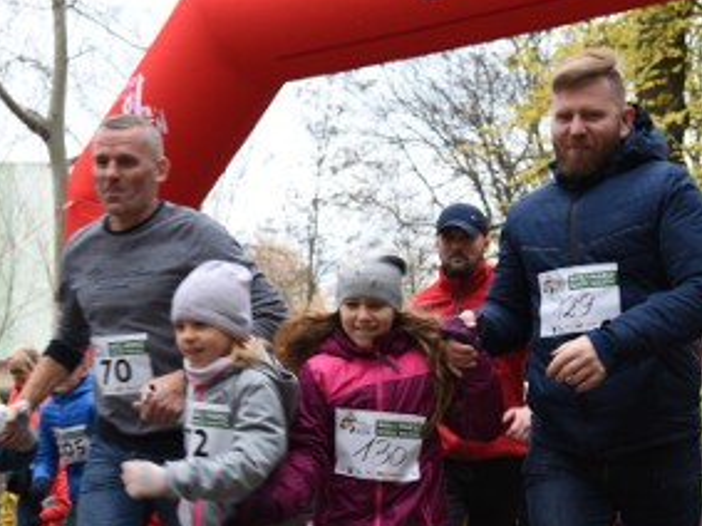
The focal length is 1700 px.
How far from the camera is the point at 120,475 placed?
216 inches

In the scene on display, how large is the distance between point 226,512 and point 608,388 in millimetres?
1209

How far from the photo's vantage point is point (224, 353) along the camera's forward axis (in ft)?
17.2

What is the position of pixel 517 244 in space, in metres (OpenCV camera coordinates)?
(0.53, -0.06, 5.40)

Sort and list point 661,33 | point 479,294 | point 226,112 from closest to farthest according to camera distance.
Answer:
point 479,294
point 226,112
point 661,33

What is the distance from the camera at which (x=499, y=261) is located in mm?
5490

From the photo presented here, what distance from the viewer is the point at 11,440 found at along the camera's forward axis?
5.86 m

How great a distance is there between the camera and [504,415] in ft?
18.6

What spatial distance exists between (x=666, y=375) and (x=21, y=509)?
9.60m

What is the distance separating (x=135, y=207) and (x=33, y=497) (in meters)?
7.78

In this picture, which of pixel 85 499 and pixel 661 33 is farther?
pixel 661 33

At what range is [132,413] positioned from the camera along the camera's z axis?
550 cm

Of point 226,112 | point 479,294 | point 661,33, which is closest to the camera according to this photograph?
point 479,294

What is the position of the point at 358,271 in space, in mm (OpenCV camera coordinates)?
(24, 28, 5520)

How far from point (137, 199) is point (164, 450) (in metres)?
0.83

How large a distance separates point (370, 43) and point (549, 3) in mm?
1227

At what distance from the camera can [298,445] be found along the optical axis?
209 inches

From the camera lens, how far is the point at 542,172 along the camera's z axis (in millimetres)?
22877

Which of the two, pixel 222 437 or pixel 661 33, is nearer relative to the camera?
pixel 222 437

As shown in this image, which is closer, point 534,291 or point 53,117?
point 534,291

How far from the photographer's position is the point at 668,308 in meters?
4.82

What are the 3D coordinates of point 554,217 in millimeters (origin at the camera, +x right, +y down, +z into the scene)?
(626, -141, 5264)

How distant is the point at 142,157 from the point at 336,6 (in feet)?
16.1
